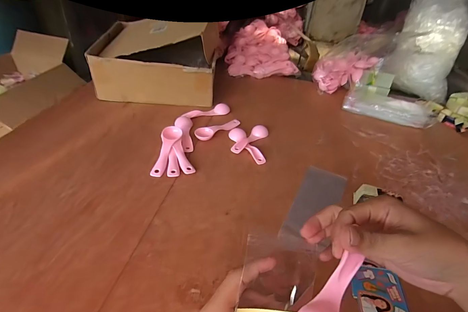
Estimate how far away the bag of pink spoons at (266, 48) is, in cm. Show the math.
Opposite edges: (227, 69), (298, 69)
Real size parallel to the image plane ≈ 23.4 cm
Size in pixels = 298 - 227 = 71 px
Focal length ≈ 270 px
Depth = focal length · real size / size in pixels = 270 · 23.4 / 71 = 89.0 cm
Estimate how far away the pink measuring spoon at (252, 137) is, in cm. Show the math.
Opposite edges: (230, 149), (266, 128)
Real size parallel to the image plane ≈ 8.4 cm
Size in pixels = √((266 - 230)² + (149 - 128)²) = 42 px
Depth = focal length · real size / size in pixels = 270 · 8.4 / 42 = 54.0 cm
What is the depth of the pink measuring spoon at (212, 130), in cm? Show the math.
Opposite edges: (194, 134), (240, 123)
Real size parallel to the image plane ≈ 9.7 cm
Size in pixels = √((240 - 194)² + (134 - 123)²) = 47 px
Depth = focal length · real size / size in pixels = 270 · 9.7 / 47 = 55.7 cm
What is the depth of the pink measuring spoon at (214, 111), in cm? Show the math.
Opposite edges: (181, 115), (230, 110)
Real size parallel to the image plane ≈ 11.2 cm
Size in pixels = √((230 - 181)² + (115 - 110)²) = 49 px
Depth = focal length · real size / size in pixels = 270 · 11.2 / 49 = 61.7 cm
